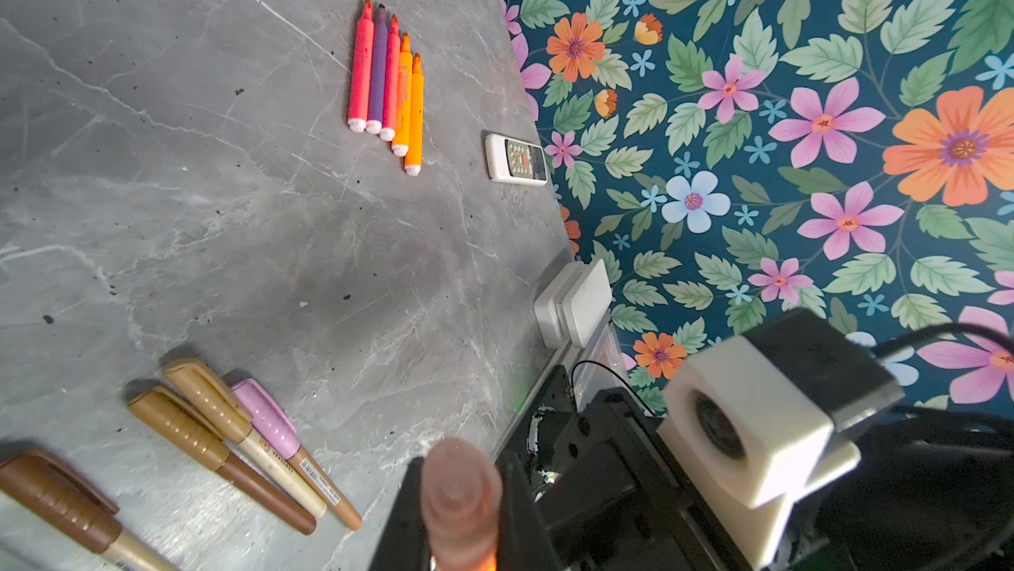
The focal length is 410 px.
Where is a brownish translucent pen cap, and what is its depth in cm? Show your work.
Pixel: (198, 383)
Opposite edges: (177, 361), (247, 435)
Size in the image = sqrt((247 - 177)^2 + (435 - 361)^2) = 102 px
True size ≈ 5.7 cm
Depth = focal length * true size / size in the image = 410 * 5.7 / 102 = 22.9 cm
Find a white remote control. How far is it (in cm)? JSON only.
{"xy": [516, 160], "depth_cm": 54.2}
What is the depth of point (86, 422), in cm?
20.0
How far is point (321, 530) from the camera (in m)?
0.282
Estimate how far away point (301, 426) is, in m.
0.283
